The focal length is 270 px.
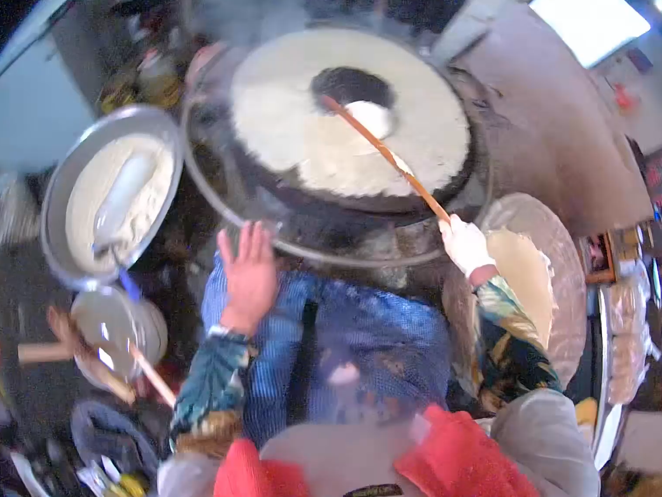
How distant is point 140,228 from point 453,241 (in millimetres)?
808

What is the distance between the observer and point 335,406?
346 millimetres

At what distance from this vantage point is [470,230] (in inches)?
17.71

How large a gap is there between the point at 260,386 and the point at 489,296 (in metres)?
0.391

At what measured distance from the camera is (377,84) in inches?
21.57

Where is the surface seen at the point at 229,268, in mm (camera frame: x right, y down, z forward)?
(-158, 28, 395)

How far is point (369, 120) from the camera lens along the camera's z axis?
20.28 inches

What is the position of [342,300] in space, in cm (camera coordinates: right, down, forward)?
(2.9, 13.0, 66.3)

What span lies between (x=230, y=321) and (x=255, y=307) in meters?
0.042

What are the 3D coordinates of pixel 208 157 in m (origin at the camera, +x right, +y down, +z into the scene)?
(-0.238, -0.177, 0.461)

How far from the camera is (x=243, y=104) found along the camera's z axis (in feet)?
1.575

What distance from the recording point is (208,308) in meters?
0.477

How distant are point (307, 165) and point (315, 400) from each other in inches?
15.55

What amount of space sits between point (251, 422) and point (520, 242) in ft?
3.304

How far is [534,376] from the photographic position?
245 mm

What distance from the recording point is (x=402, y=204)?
19.77 inches

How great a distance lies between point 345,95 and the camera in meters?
0.523

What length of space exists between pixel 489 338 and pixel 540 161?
890 millimetres
